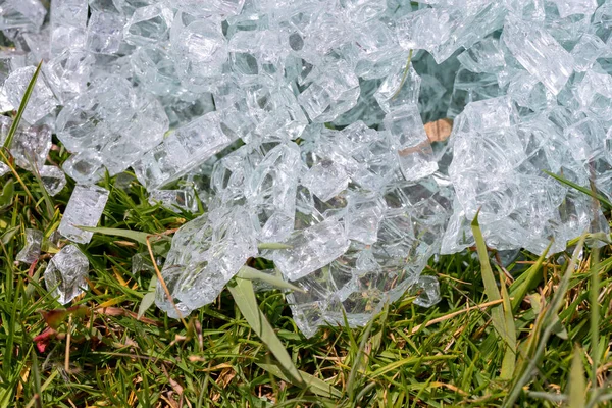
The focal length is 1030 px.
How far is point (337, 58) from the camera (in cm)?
22.1
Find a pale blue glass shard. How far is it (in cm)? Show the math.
Pixel: (205, 259)
Edge pixels: (162, 309), (246, 211)
Span in pixels = sqrt((246 - 162)**2 + (309 - 211)**2) = 129 px
True span ~ 2.6 cm
Depth = focal length * true span / span in pixels = 1030 * 2.6 / 129 = 20.8 cm
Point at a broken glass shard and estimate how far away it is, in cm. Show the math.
Pixel: (66, 273)
Edge pixels: (60, 302), (73, 245)
Span in pixels = sqrt((73 - 60)**2 + (302 - 245)**2) = 58 px
True span ~ 1.2 cm
Depth = focal length * true span / span in pixels = 1030 * 1.2 / 58 = 21.3 cm
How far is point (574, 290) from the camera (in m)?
0.211
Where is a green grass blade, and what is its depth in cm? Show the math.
Pixel: (496, 311)
Edge pixels: (475, 217), (510, 378)
Span in pixels = sqrt((510 - 475)**2 + (378 - 217)**2) = 165 px
True span ~ 3.3 cm
Depth = focal length * true span / span in pixels = 1030 * 3.3 / 165 = 20.6 cm
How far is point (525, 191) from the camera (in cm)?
21.3
